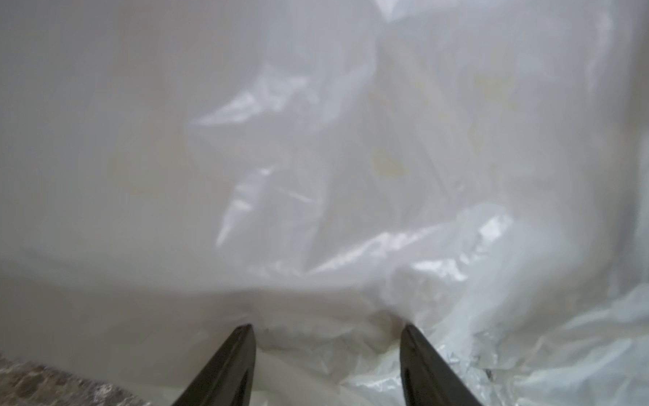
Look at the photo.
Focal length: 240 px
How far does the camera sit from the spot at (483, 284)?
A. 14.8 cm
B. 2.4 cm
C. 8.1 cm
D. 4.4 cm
C. 8.1 cm
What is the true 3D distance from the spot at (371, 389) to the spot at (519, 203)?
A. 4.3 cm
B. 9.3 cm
B. 9.3 cm
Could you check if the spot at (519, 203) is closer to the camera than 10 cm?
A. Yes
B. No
A. Yes
